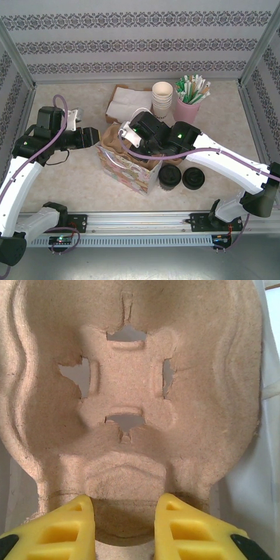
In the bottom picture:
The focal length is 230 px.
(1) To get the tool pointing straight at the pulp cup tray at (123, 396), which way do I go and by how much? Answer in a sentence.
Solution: Shift it 0.0 cm left and 3.0 cm up.
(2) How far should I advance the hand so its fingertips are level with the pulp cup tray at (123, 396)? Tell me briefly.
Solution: 5.3 cm from the fingertips.
